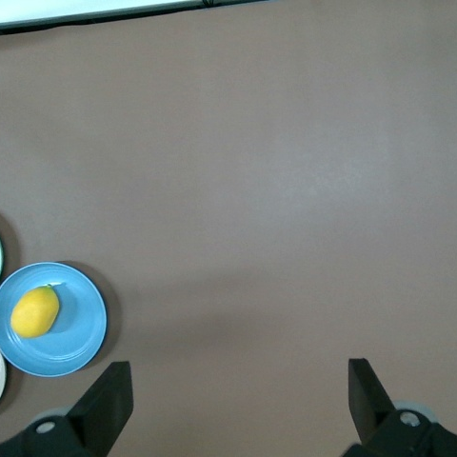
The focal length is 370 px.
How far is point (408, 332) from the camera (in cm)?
64.9
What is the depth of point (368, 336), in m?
0.649
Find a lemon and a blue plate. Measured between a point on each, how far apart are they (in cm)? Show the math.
Lemon: at (34, 311), depth ≈ 59.0 cm
Blue plate: at (78, 337), depth ≈ 63.6 cm
Difference across the image ≈ 7.3 cm
Depth difference = 63.6 − 59.0 = 4.6 cm
Total distance = √(difference across the image² + depth difference²) = √(7.3² + 4.6²) = 8.6 cm
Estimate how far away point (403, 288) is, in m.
0.646
